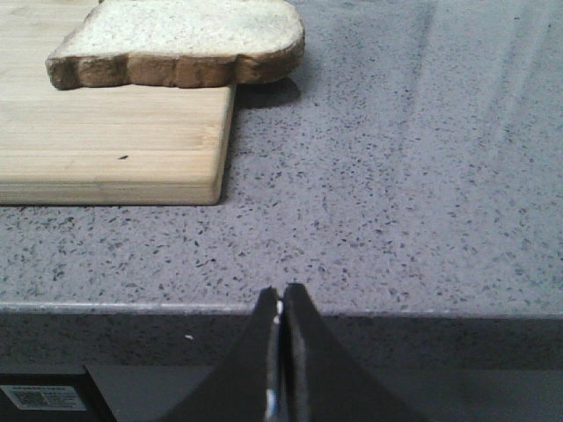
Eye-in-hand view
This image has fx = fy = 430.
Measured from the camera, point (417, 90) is 11 inches away.
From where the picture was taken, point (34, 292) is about 6 inches away.
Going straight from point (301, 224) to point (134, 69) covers 5 inches.
